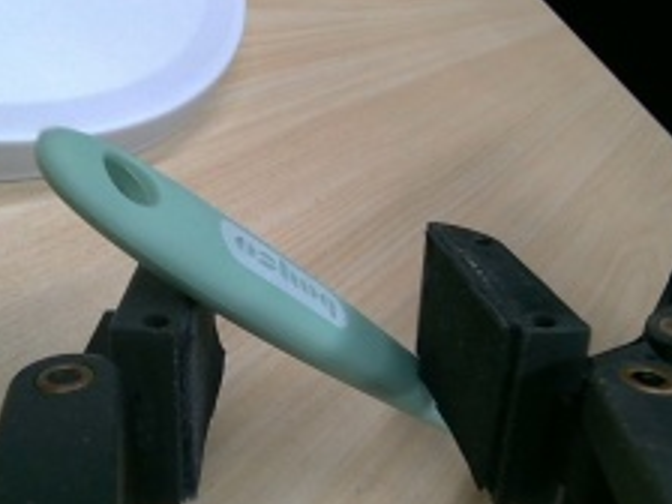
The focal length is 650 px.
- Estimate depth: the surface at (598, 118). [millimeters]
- That's 395 mm.
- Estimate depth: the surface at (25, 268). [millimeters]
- That's 129 mm.
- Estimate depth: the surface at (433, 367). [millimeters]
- That's 105 mm.
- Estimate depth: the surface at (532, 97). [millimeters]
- That's 352 mm.
